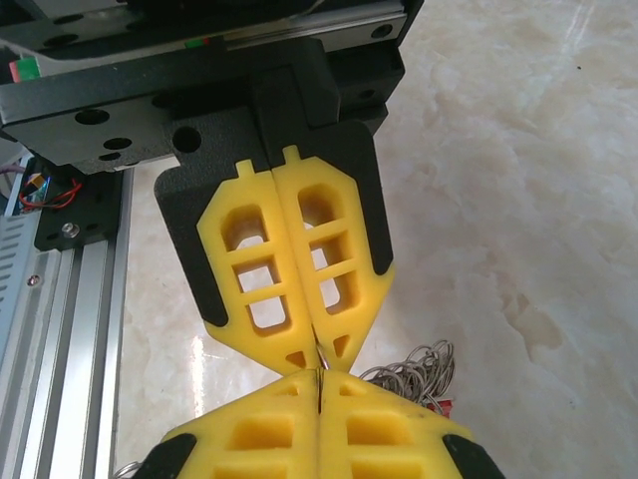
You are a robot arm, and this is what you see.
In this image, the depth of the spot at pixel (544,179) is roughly 31 cm.
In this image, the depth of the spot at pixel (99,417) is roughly 26 cm.
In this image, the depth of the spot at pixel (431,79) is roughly 40 cm.
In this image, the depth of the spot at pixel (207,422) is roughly 7 cm.
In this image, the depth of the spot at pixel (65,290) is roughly 31 cm.
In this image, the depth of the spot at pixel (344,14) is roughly 10 cm.
